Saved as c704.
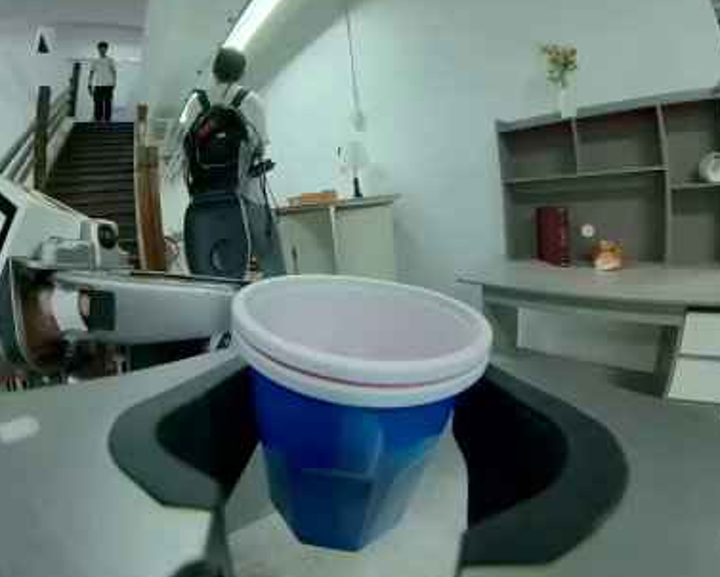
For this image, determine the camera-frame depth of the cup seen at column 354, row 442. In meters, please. 0.068 m
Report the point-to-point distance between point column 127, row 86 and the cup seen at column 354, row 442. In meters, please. 5.013 m
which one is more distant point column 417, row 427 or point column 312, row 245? point column 312, row 245
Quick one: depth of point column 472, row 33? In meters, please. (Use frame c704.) 0.990 m
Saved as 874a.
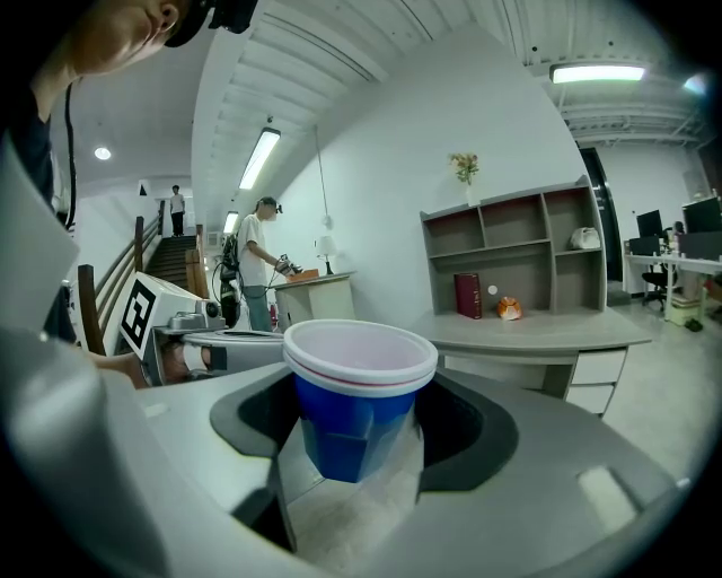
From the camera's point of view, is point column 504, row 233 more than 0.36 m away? yes
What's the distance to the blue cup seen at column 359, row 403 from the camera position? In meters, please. 0.056 m
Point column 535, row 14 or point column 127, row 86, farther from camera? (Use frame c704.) point column 127, row 86
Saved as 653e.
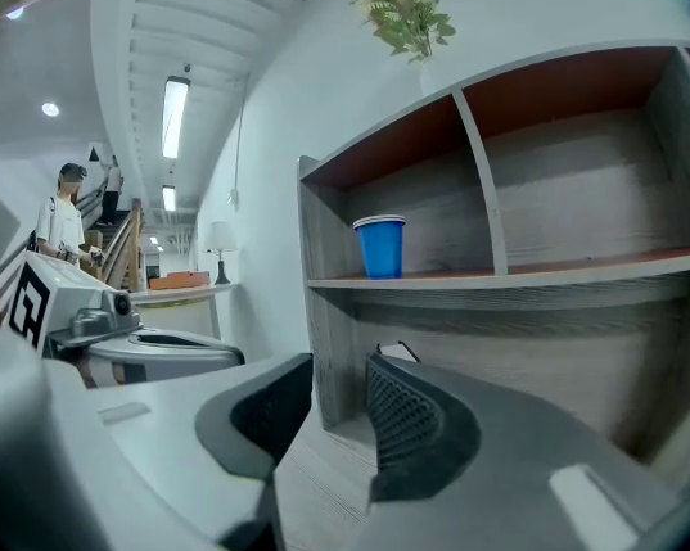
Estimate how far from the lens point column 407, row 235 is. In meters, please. 0.347 m
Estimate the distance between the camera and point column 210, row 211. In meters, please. 2.011 m
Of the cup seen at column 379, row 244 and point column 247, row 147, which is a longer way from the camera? point column 247, row 147
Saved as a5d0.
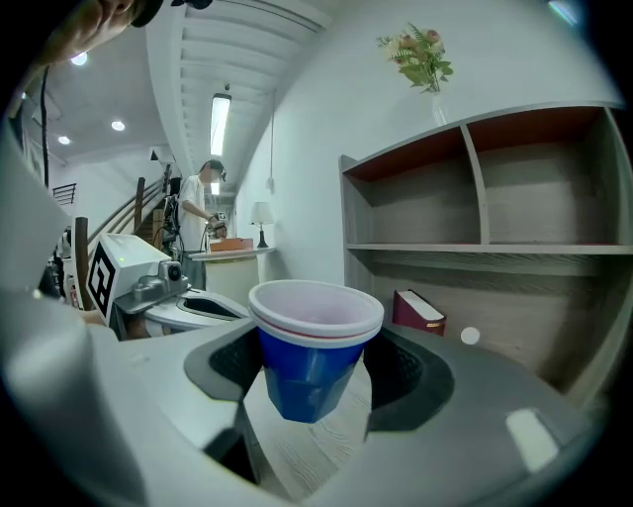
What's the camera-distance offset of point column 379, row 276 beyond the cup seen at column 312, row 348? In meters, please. 0.393 m
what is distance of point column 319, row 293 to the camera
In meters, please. 0.120 m
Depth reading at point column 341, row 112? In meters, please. 0.523 m
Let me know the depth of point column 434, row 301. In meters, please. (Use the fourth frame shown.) 0.322 m
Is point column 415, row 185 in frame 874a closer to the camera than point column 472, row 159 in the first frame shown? yes
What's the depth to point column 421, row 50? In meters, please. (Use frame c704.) 1.219 m
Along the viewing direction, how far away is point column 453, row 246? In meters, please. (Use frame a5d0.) 0.195 m
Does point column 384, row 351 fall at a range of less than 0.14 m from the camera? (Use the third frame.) no
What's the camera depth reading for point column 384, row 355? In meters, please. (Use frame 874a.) 0.100 m
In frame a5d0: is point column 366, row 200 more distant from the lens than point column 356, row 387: yes
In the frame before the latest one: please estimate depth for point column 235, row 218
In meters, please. 1.155 m
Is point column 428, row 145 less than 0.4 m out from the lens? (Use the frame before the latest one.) yes
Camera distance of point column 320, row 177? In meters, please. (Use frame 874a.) 1.644 m
